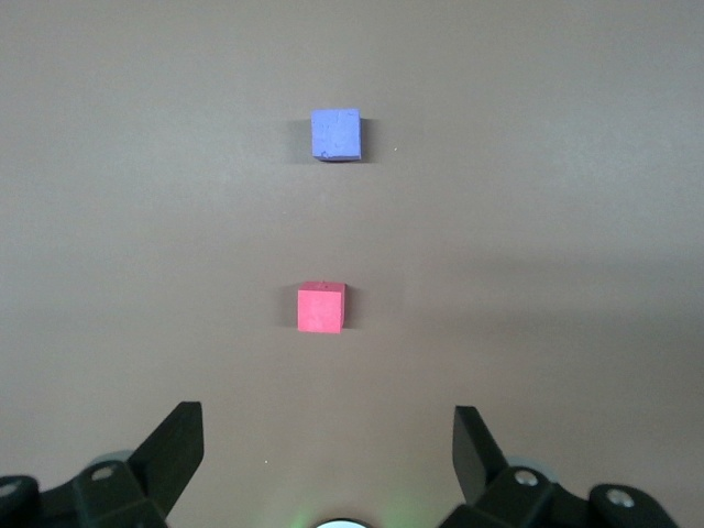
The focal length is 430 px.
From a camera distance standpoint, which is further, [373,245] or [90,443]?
[90,443]

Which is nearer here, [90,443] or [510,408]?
[510,408]

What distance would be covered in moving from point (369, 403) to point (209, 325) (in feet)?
0.91

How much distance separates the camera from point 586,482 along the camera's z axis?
2.198 ft

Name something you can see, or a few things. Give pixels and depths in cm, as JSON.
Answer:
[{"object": "purple-blue cube", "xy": [336, 134], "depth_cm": 54.9}, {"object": "pinkish-red cube", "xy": [322, 307], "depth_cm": 58.6}]

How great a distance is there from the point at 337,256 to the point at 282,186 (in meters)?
0.13

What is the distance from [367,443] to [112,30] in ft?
2.36

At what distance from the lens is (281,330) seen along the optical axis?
0.66m

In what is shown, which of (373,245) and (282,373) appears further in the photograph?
(282,373)

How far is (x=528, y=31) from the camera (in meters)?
0.56

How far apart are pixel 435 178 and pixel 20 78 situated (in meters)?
0.61

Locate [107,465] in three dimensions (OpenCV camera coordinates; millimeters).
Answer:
(-63, 50, 107)

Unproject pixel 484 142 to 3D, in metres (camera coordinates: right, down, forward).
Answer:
(0.180, -0.176, 0.592)

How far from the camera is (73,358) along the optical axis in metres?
0.68

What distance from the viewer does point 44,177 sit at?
0.64 meters

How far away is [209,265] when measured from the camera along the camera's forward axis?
64.5 centimetres

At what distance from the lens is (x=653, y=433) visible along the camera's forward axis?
0.65 m

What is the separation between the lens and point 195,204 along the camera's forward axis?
2.068 feet
